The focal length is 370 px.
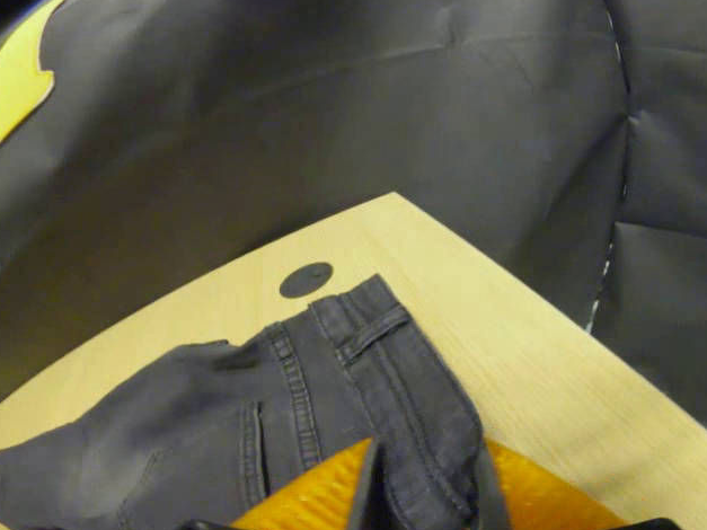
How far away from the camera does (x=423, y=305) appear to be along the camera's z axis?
24.6cm

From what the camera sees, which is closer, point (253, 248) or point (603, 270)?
point (253, 248)

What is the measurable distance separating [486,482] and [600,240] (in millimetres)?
616

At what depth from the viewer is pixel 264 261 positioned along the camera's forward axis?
432 millimetres

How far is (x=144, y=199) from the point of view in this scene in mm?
384

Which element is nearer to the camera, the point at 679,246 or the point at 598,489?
the point at 598,489

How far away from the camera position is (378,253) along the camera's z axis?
1.134ft

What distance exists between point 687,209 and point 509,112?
351 millimetres

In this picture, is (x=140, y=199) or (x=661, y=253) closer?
(x=140, y=199)

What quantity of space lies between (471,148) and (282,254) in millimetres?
287

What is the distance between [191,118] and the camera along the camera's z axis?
356 mm

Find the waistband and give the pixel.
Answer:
[397,383]

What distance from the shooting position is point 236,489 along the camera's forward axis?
0.14 m

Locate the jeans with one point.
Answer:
(188, 440)

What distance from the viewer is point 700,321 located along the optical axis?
429 mm

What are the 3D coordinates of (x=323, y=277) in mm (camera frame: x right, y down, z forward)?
(-29, 13, 339)

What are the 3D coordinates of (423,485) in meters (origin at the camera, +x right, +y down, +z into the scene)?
(0.022, 0.093, 0.109)

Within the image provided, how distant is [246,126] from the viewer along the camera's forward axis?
15.19 inches

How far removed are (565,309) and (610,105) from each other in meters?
0.45
